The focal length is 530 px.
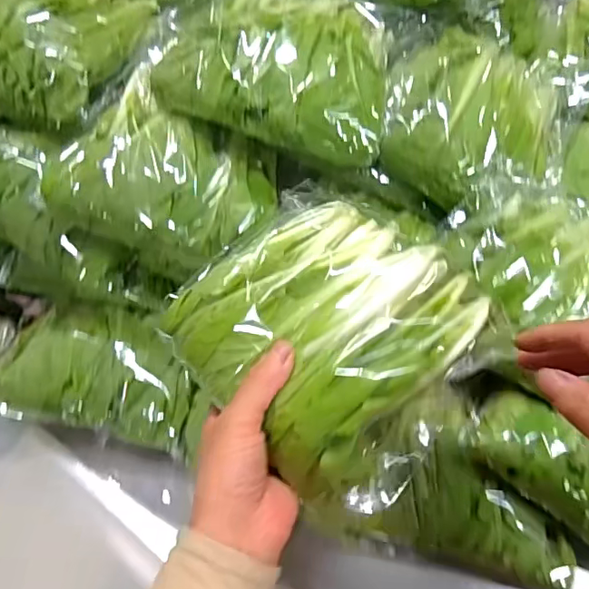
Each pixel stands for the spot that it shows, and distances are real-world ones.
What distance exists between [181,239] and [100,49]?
18.3 centimetres

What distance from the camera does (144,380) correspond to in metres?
0.514

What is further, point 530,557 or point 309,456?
point 530,557

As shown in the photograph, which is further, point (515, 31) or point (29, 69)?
point (515, 31)

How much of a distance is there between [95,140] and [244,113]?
0.439 feet

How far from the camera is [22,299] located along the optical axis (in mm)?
631

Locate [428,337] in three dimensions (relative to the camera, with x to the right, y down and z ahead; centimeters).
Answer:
(8.5, 2.7, 33.0)

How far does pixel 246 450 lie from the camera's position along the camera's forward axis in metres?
0.294

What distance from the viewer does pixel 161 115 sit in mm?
494

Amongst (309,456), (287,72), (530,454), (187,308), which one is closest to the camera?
(309,456)

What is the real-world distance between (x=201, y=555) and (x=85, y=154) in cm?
34.8

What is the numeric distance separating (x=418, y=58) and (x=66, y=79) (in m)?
0.306

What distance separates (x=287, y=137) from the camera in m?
0.457

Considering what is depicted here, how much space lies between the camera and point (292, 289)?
341 millimetres

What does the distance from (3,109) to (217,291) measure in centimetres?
30.2

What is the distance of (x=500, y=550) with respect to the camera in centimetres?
41.8

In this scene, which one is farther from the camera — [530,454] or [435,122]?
[435,122]

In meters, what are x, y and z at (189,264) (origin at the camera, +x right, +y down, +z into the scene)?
(-0.091, -0.025, 0.469)

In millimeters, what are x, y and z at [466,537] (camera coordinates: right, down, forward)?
(142, 201, 420)

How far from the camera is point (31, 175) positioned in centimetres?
49.8

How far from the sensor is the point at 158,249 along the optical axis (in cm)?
46.9

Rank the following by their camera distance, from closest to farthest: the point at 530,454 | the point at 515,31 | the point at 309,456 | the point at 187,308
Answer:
the point at 309,456 → the point at 187,308 → the point at 530,454 → the point at 515,31

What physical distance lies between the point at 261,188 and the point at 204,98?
8.7 cm
